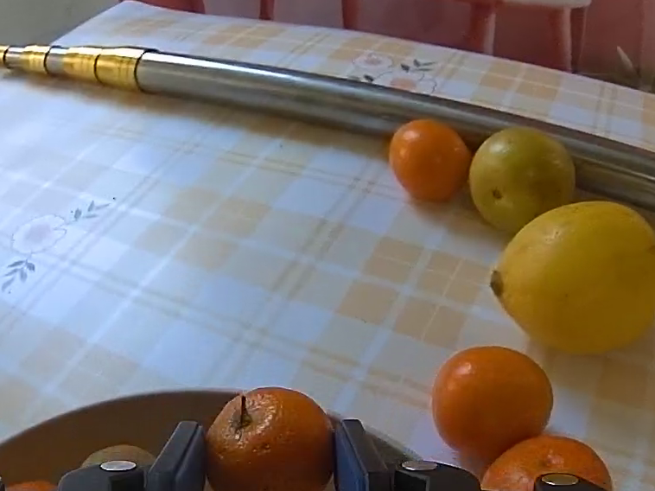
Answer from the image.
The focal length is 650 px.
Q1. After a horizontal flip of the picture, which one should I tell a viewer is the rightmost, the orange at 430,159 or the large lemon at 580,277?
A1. the orange

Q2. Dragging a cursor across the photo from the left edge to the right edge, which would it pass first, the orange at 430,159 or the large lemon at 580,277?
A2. the orange

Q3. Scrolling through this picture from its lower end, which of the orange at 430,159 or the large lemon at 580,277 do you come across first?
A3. the large lemon

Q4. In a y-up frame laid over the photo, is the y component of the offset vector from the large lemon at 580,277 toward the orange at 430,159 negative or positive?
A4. positive

